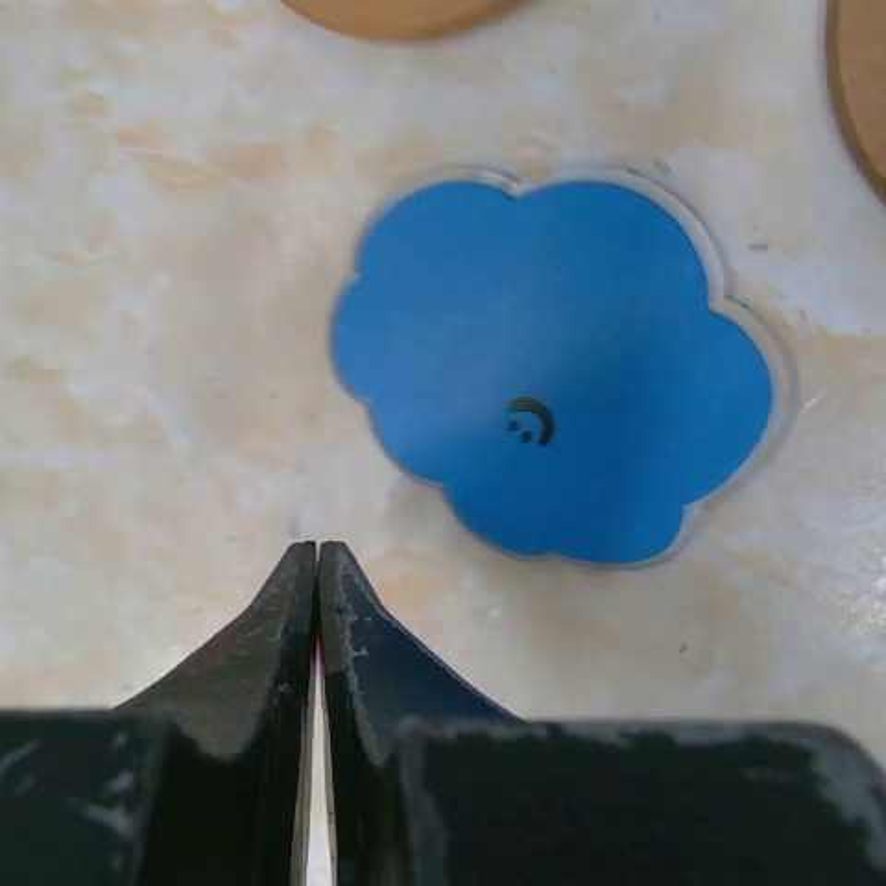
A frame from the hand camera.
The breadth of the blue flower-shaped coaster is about 3in.
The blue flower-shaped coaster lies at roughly 6in from the camera.
